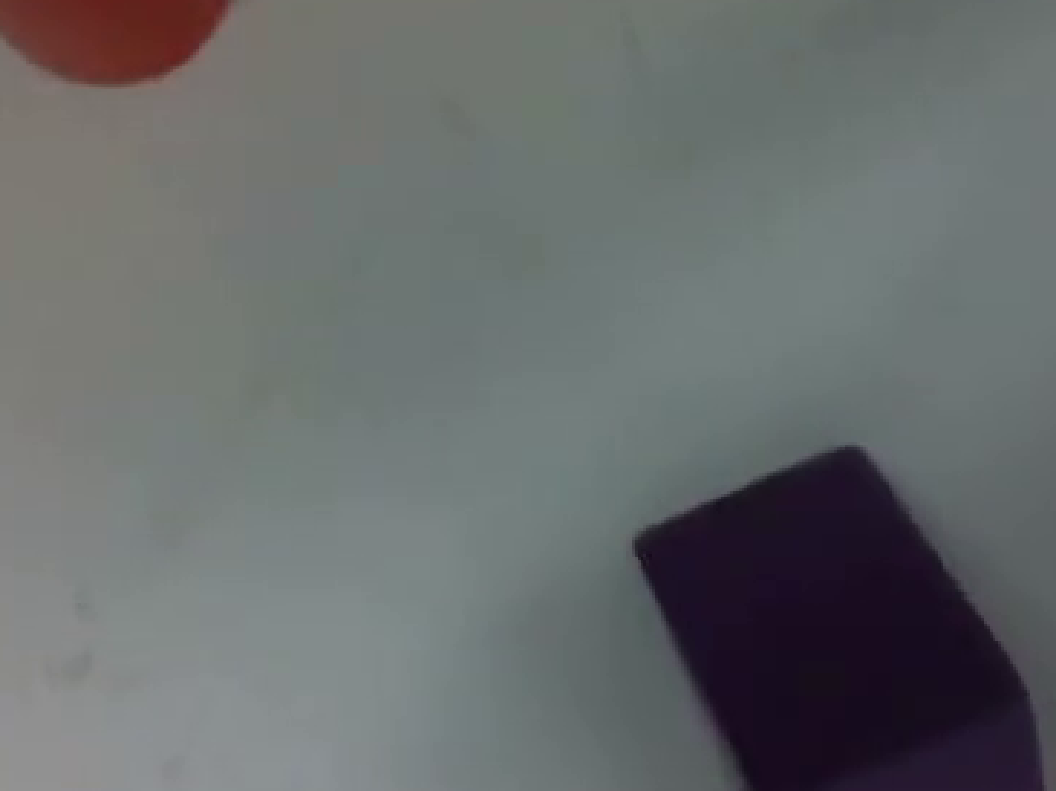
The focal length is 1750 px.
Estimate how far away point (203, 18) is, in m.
0.20
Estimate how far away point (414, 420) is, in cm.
20.3
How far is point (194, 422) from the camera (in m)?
0.20
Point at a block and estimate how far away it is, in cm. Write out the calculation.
Location: (858, 708)
Endpoints: (740, 773), (1008, 660)
Apparent size = √((1008 − 740)² + (773 − 660)²) = 291 px
Real size ≈ 2.9 cm
Distance = focal length × real size / apparent size = 1750 × 2.9 / 291 = 17.4 cm
